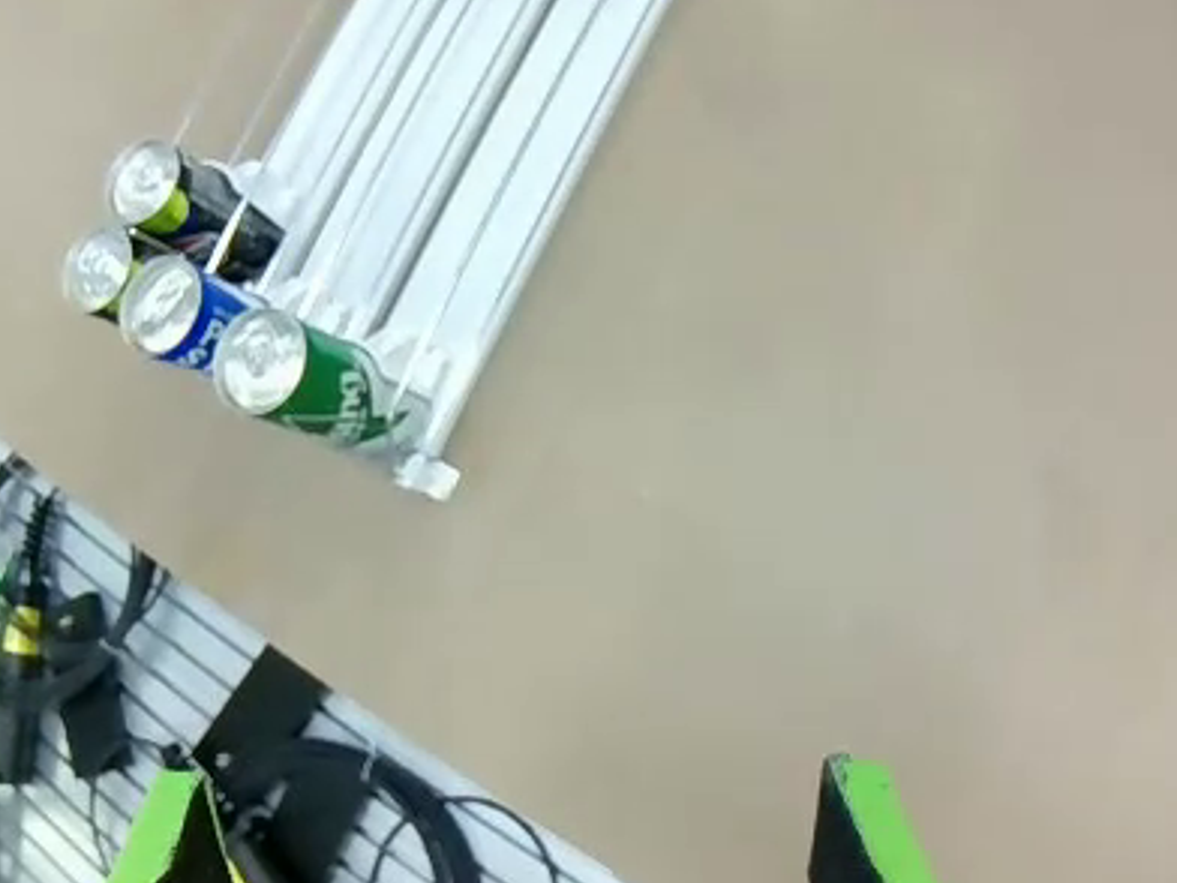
[request] How distant is the can rack @ (415, 175) from the green can @ (289, 373)? In cm, please.
[reply] 20.7 centimetres
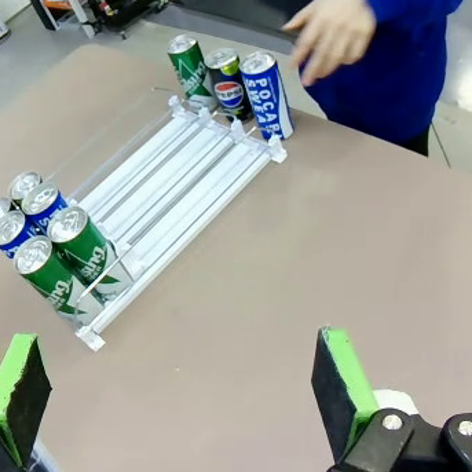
[request] How distant is the can rack @ (185, 165) from the green can @ (77, 240)? In cm, please.
[reply] 26.3 centimetres
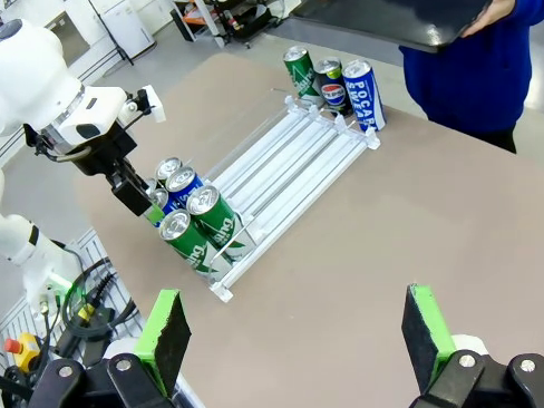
[request] How distant is the green can @ (207, 207) from the can rack @ (279, 170)? In cm, please.
[reply] 22.6 centimetres
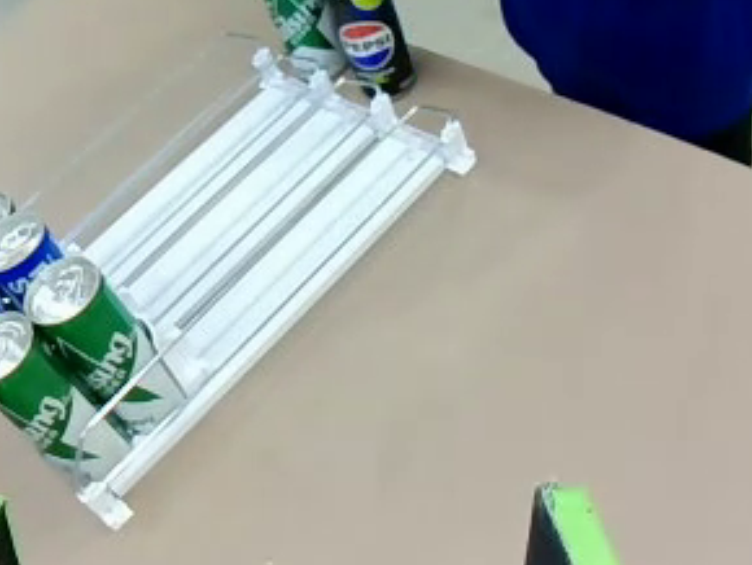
[request] How distant is the can rack @ (268, 198) from the green can @ (81, 320)? In cm, please.
[reply] 24.6 centimetres
